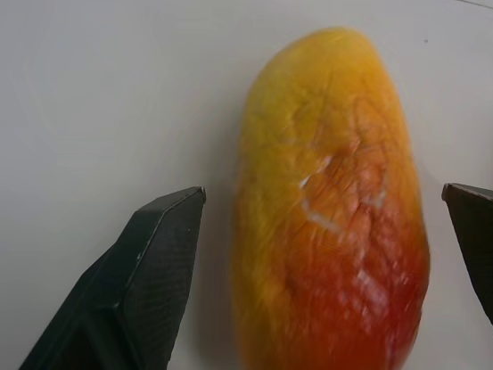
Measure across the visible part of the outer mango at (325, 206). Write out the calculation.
Real size: about 4.6 cm
Endpoints: (234, 206), (421, 206)
Size in pixels = 421 - 234 = 187 px
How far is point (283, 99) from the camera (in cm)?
9.2
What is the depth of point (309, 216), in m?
0.075
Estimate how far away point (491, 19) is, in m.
0.182
